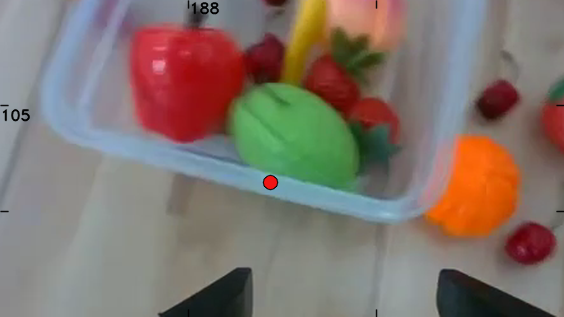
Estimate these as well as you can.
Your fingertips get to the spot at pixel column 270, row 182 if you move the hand 2.6 cm to the left, 1.2 cm up and 6.1 cm forward.
